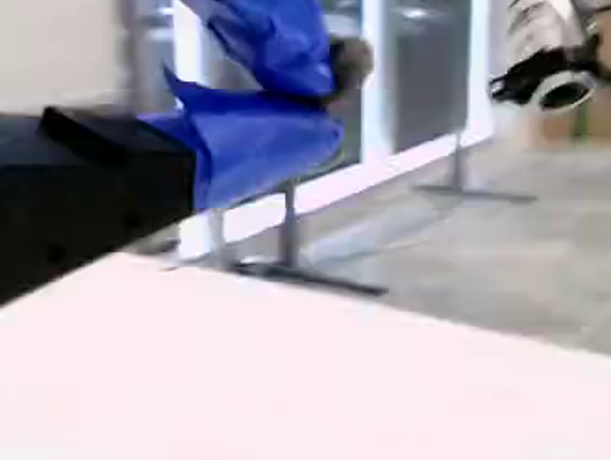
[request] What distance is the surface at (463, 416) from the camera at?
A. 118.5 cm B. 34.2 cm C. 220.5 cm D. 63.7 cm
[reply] B
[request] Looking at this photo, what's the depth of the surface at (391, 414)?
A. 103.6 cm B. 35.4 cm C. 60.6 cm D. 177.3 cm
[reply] B
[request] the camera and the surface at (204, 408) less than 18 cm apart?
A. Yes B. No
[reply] B
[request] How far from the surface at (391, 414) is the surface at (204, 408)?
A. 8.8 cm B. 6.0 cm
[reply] A
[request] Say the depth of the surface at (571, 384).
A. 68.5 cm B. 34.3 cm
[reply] B
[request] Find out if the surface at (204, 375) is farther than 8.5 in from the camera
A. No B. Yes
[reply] B
